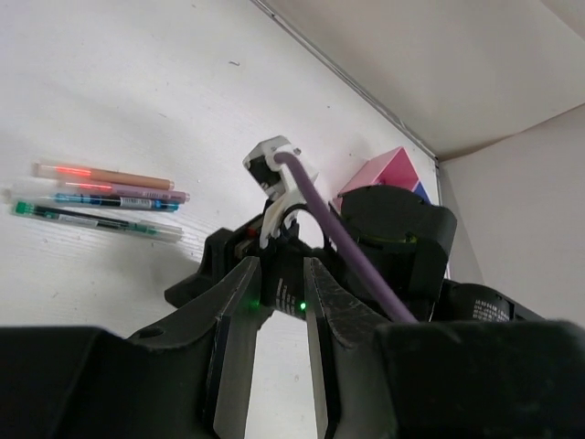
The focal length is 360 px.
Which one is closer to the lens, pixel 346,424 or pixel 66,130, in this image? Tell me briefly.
Closer: pixel 346,424
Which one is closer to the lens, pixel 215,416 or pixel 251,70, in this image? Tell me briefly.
Closer: pixel 215,416
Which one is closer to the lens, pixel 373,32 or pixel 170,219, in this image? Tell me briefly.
Closer: pixel 170,219
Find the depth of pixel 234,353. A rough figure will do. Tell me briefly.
Pixel 234,353 sits about 9 centimeters away.
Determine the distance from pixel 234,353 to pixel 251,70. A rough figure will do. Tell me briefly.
That's roughly 50 centimeters.
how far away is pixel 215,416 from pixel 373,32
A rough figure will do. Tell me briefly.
Estimated: 70 centimeters.
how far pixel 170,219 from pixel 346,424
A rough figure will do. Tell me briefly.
Straight line: 34 centimeters.
